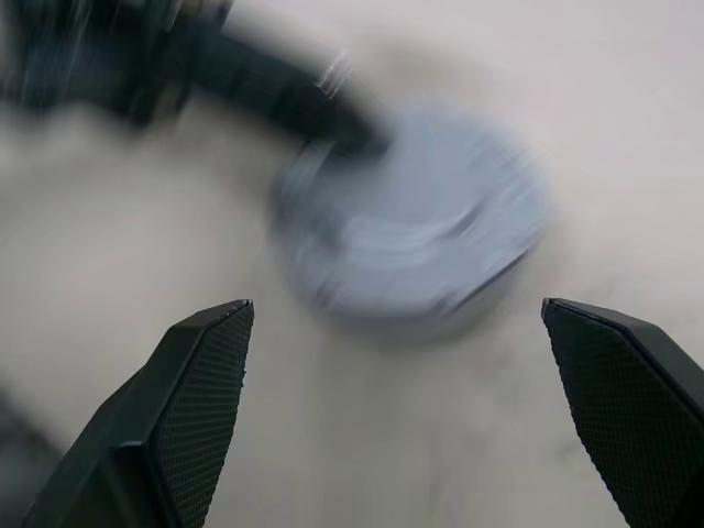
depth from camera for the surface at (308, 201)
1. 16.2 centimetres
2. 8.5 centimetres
1. 16.2 centimetres
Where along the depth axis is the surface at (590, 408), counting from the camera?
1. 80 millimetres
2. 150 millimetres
1. 80 millimetres
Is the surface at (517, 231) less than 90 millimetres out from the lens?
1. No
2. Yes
1. No
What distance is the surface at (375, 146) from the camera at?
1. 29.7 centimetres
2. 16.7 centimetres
2. 16.7 centimetres
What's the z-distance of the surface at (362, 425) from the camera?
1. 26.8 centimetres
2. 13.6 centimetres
2. 13.6 centimetres
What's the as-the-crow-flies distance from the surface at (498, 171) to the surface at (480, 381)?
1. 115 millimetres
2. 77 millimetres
2. 77 millimetres
